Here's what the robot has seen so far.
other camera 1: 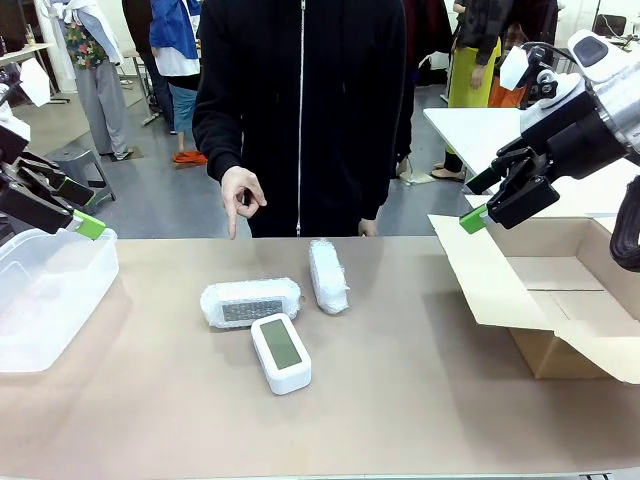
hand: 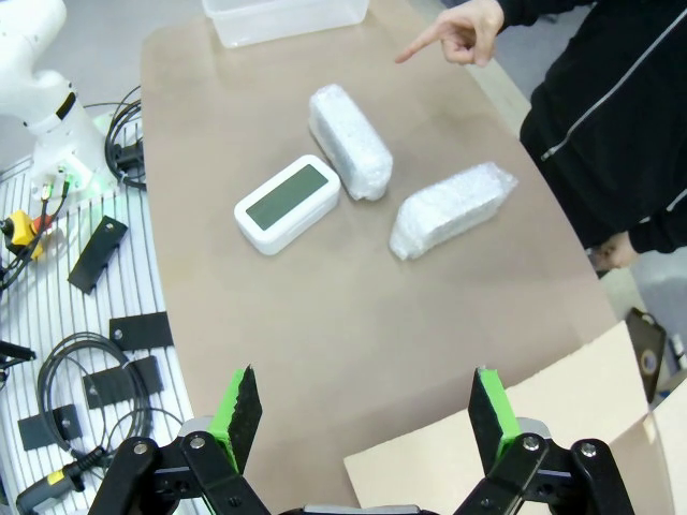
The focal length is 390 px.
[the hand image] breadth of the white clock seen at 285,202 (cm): 8.1
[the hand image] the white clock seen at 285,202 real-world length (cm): 14.0
